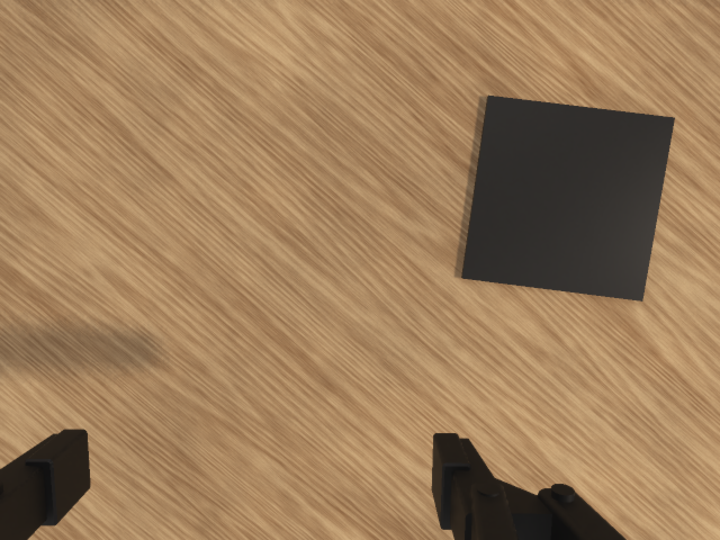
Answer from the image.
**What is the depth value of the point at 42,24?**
9.2in

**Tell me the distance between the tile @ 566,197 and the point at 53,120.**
8.7in

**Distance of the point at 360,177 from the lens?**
9.3in

